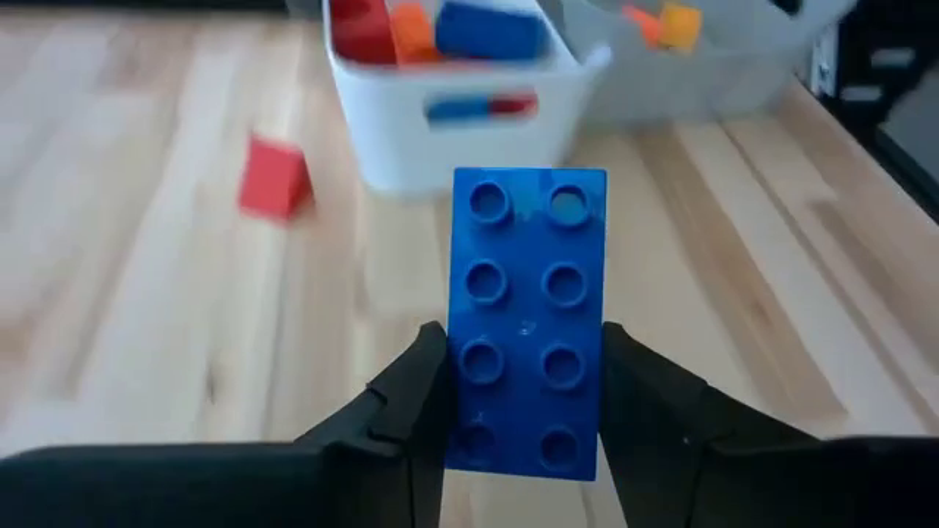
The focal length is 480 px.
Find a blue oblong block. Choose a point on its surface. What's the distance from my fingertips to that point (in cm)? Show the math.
Where the fingertips would meet: pixel (517, 351), depth ≈ 11.0 cm
Blue oblong block: pixel (524, 323), depth ≈ 9.4 cm
Forward = object depth - fingertip depth = 9.4 - 11.0 = -1.6 cm
Right of the fingertips ≈ 0.0 cm
Down from the fingertips ≈ -0.8 cm
Distance = √(forward² + right² + down²) = √((-1.6)² + 0.0² + (-0.8)²) = 1.8 cm
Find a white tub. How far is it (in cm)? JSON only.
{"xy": [470, 119], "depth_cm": 23.6}
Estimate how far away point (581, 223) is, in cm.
9.3
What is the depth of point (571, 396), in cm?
9.2
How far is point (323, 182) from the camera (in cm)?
27.4
